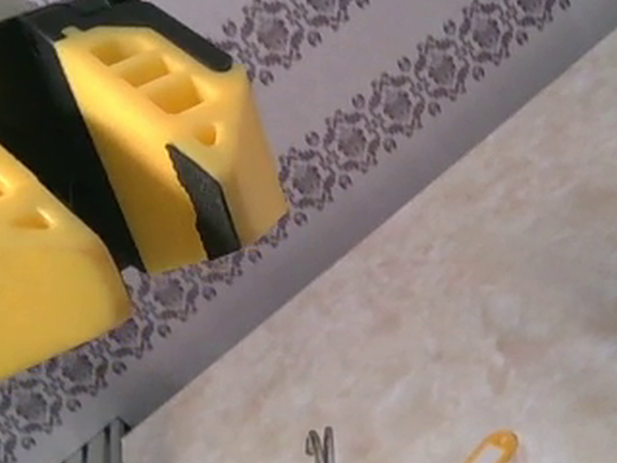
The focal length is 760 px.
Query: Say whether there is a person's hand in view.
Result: No, there is no hand in view.
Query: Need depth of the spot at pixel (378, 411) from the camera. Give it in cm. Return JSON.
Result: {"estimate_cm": 50}
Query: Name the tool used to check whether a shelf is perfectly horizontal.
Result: A spirit level
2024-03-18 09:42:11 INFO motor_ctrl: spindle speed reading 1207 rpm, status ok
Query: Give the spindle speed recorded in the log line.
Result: 1207 rpm
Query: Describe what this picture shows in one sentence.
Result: A yellow and black gripper is seen above a mottled beige surface beside a grey area with a dark ornamental pattern, with parts of a metal wire item and an orange-yellow item at the bottom edge.
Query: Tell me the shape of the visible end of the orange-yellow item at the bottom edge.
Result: A narrow rounded loop
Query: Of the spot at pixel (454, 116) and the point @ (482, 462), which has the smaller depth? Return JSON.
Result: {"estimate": "point @ (482, 462)"}
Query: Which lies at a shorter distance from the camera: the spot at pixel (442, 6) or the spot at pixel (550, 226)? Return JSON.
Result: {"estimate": "spot at pixel (550, 226)"}
